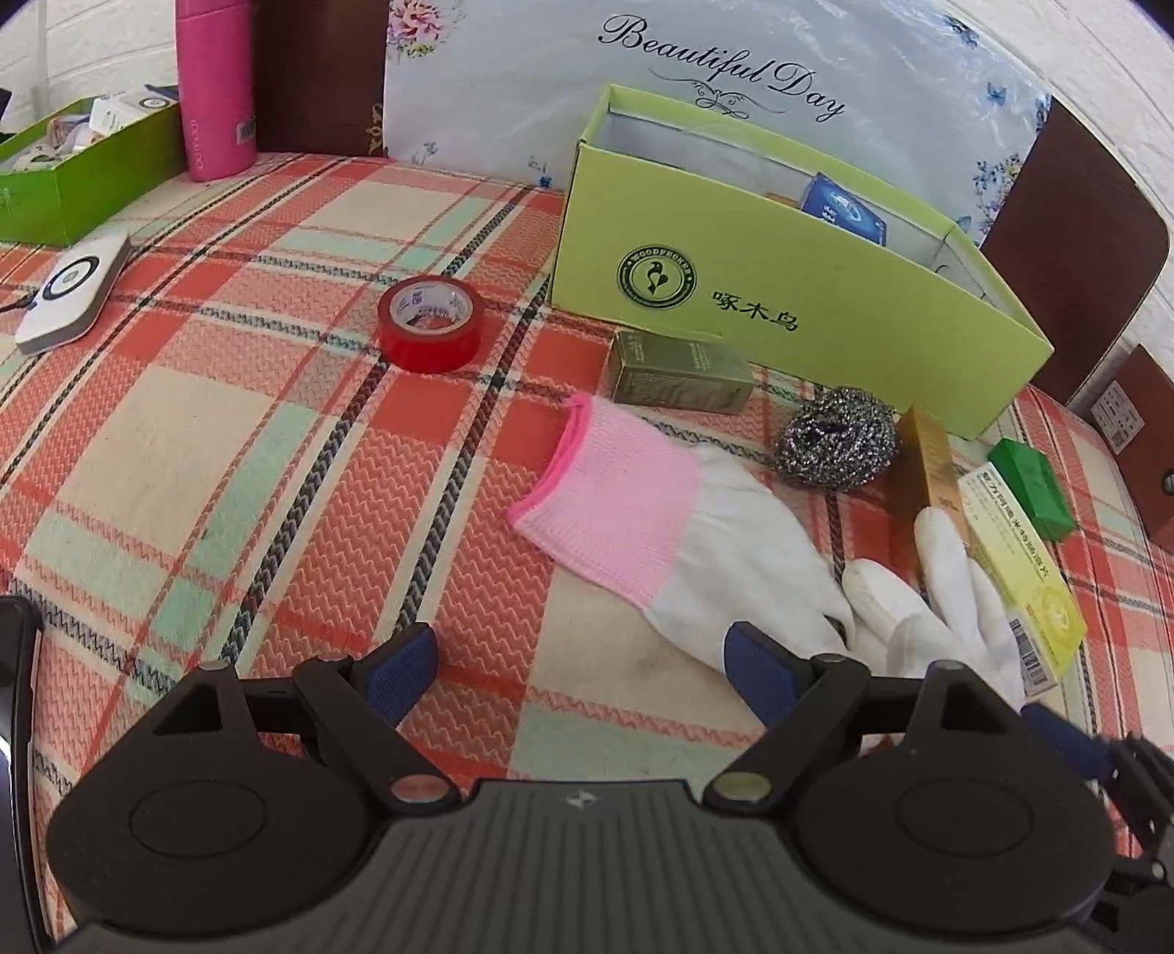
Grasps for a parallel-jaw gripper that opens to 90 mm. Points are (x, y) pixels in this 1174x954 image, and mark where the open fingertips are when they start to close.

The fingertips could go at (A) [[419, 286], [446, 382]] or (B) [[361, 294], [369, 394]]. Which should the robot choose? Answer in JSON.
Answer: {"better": "A", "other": "slips"}

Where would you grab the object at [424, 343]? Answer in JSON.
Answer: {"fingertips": [[370, 290], [496, 384]]}

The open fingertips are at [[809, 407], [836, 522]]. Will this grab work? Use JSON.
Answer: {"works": true}

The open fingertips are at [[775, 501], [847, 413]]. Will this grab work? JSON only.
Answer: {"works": false, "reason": "blocked"}

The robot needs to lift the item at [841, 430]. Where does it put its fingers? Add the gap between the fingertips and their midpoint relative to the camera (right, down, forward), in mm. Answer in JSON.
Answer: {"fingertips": [[789, 409], [855, 517]], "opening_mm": 60, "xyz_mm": [107, -16, 225]}

